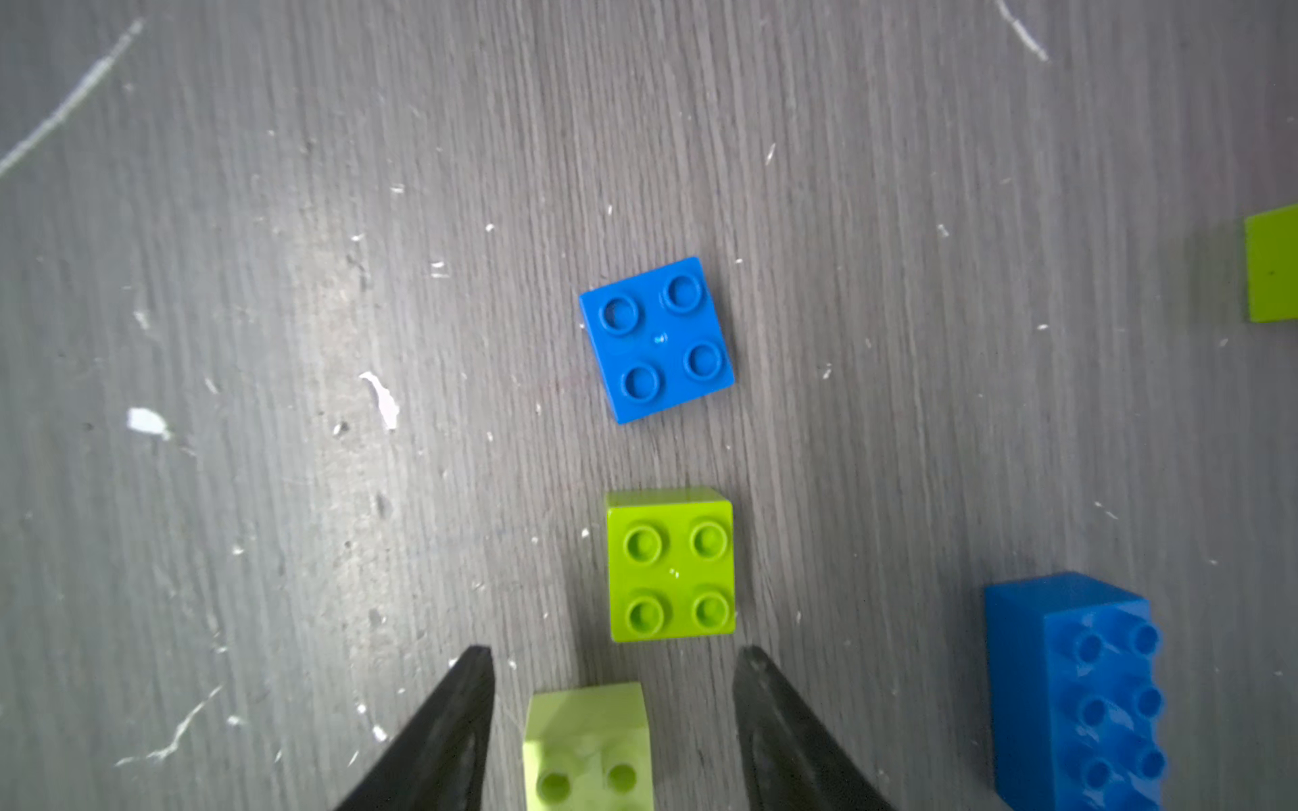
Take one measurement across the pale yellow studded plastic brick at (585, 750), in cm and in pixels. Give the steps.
Physical size ≈ 3.1 cm
Edges: (523, 755), (649, 745)
Apparent size = sqrt((649 - 523)^2 + (755 - 745)^2) = 126 px
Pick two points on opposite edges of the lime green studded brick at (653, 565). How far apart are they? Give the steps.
Physical size ≈ 3.1 cm
Edges: (608, 567), (734, 562)
Apparent size = sqrt((734 - 608)^2 + (567 - 562)^2) = 126 px
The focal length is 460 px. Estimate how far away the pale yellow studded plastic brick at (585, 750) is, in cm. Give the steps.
Distance = focal length * physical size / apparent size = 460 * 3.1 / 126 = 11.3 cm
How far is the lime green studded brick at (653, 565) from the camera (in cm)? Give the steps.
Distance = focal length * physical size / apparent size = 460 * 3.1 / 126 = 11.3 cm
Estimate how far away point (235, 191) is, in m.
0.12
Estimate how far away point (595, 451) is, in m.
0.13
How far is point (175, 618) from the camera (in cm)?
12.3
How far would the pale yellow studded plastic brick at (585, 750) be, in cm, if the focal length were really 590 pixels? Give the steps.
Distance = focal length * physical size / apparent size = 590 * 3.1 / 126 = 14.5 cm
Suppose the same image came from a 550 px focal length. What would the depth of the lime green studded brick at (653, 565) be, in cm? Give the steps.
Distance = focal length * physical size / apparent size = 550 * 3.1 / 126 = 13.5 cm
